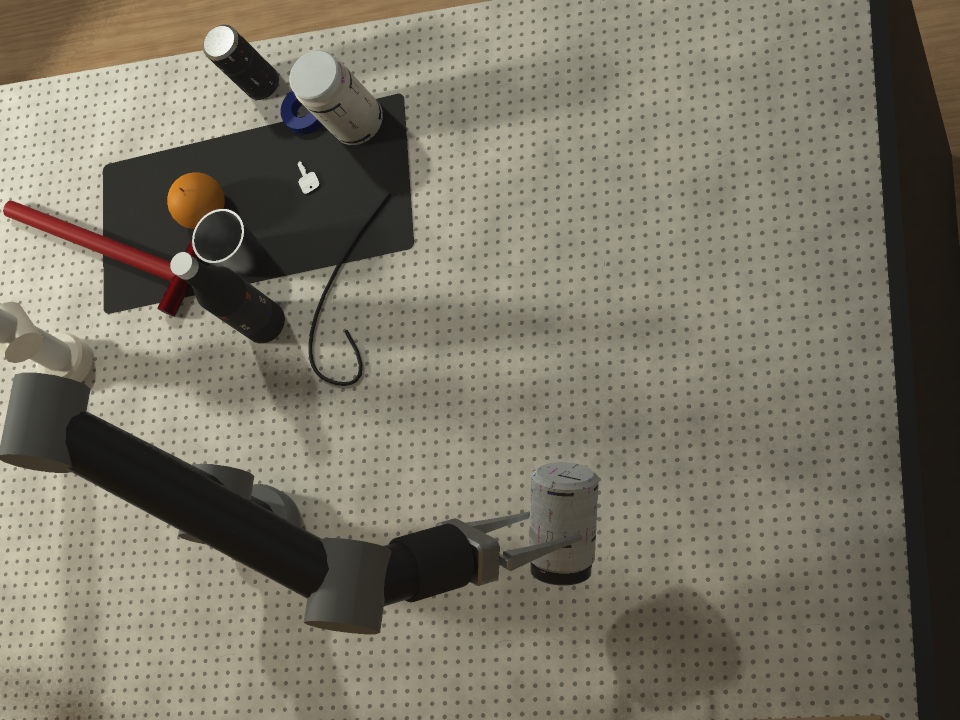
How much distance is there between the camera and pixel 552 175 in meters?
2.34

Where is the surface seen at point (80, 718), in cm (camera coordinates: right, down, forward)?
(-51.8, 46.5, 233.8)

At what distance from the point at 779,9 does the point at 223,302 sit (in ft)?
2.62

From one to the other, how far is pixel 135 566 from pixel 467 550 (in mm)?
632

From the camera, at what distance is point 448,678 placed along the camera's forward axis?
2.18m

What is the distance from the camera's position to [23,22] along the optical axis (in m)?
3.71

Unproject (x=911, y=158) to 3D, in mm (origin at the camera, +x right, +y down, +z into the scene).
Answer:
(531, -248, 2216)

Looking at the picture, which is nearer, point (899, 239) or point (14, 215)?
point (899, 239)

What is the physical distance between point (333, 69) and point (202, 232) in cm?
28.7

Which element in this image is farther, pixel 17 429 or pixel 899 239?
pixel 899 239

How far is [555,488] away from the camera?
6.573 feet

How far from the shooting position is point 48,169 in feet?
8.61

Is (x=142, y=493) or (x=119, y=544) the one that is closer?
(x=142, y=493)

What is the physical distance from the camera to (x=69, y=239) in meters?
2.55

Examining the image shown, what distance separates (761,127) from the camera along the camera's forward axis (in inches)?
88.92

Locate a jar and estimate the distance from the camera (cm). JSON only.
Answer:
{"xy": [564, 518], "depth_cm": 201.2}

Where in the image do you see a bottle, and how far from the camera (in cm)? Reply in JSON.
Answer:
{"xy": [231, 298], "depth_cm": 228.3}

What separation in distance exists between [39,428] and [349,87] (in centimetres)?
72.9

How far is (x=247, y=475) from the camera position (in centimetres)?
220.0
